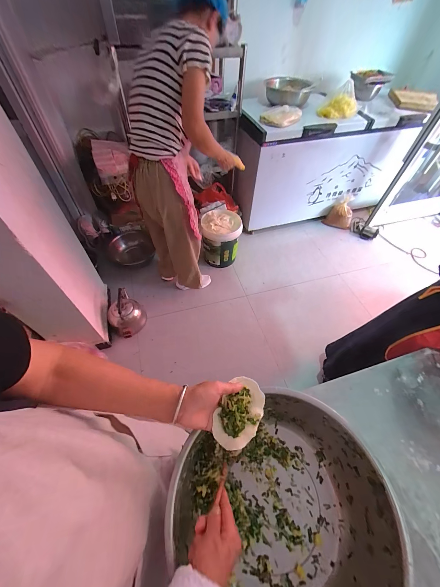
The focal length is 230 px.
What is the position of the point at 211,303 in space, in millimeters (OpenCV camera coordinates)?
(-61, 76, 1691)

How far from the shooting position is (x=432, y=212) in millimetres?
2083

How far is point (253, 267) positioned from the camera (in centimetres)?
191.8

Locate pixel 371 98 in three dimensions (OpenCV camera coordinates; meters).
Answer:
(1.033, -1.330, 1.596)

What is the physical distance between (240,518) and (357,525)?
0.749 ft

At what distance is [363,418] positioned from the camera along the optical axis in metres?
0.599

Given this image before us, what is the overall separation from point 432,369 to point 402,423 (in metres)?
0.211

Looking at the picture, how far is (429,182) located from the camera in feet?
6.411

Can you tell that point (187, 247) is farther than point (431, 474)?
Yes

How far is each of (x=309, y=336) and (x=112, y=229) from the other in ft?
5.610

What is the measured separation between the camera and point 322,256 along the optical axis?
1910 millimetres

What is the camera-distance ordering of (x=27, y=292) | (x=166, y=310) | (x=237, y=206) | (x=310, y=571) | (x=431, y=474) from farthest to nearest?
1. (x=237, y=206)
2. (x=166, y=310)
3. (x=27, y=292)
4. (x=431, y=474)
5. (x=310, y=571)

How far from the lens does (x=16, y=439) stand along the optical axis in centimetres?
20.8

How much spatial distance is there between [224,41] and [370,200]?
165.2 centimetres

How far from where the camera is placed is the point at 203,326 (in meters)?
1.614

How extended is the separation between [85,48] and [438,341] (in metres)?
1.984

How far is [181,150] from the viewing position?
3.367 feet

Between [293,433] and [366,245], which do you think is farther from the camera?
[366,245]

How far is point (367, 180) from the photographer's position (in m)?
1.887

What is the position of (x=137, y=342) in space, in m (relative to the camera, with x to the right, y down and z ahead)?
(-0.527, 0.311, 1.489)

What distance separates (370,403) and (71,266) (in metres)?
1.375

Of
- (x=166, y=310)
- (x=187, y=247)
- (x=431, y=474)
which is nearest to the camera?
(x=431, y=474)

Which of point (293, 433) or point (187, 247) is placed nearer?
point (293, 433)
